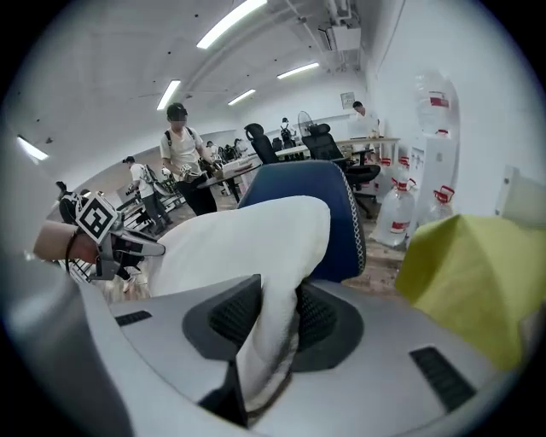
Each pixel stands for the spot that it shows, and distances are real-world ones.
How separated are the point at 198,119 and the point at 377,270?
6742 mm

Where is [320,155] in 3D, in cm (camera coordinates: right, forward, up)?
(55.8, 145.4, 71.5)

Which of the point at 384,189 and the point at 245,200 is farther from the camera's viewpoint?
the point at 384,189

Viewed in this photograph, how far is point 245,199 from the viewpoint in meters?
0.481

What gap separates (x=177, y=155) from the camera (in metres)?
1.173

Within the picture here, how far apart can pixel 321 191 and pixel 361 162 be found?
1.654 meters

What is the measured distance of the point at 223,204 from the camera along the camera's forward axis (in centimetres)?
299.0

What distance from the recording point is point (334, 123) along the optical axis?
14.013 feet

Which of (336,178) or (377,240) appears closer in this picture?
(336,178)

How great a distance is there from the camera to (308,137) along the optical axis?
1520mm

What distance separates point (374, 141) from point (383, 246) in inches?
61.02

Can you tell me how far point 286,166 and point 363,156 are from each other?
1.614m

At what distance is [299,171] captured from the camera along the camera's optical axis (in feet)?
1.099

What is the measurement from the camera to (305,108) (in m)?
4.347

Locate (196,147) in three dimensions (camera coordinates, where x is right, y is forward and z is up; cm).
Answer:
(-97.6, 136.0, 83.4)

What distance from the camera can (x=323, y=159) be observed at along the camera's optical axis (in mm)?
1447

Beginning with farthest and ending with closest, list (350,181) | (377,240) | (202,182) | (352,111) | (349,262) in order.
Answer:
(352,111), (202,182), (350,181), (377,240), (349,262)
